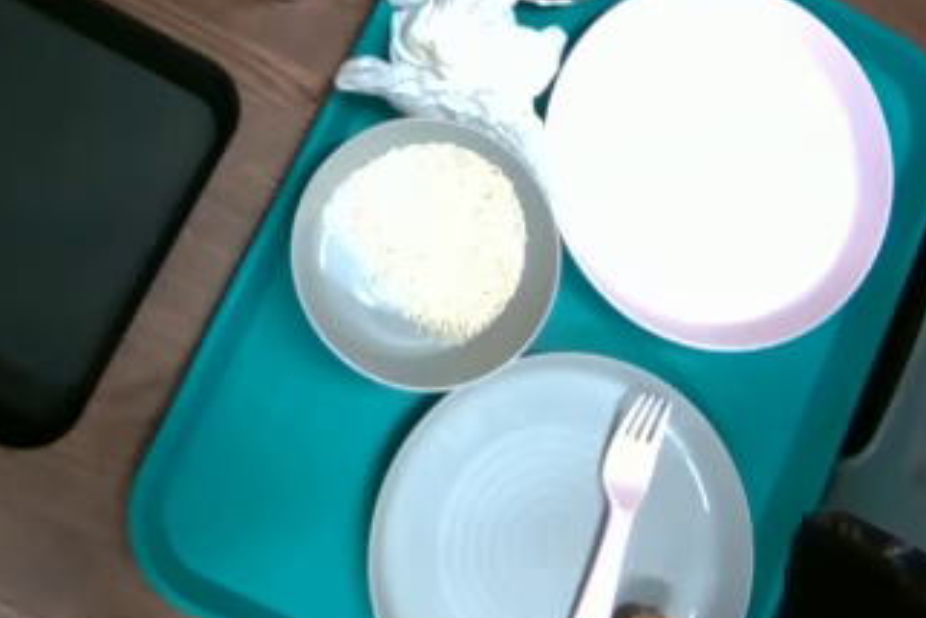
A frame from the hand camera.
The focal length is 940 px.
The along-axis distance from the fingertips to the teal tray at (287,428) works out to 11.0 inches.
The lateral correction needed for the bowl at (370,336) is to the right.
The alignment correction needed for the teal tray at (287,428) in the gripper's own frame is 1.0 inches left and 8.4 inches down.
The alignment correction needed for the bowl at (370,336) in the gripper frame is 0.5 inches right and 6.8 inches down.
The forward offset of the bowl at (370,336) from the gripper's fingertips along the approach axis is 11.7 inches.
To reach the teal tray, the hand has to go left.
